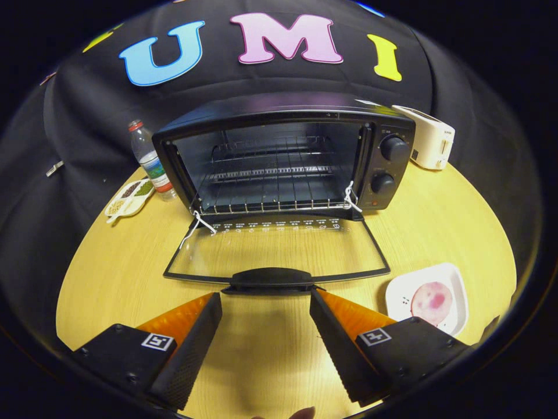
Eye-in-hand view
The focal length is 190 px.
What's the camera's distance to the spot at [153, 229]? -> 33.9 cm
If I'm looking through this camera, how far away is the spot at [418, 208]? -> 34.0 cm
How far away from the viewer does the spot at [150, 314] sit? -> 18.9 cm
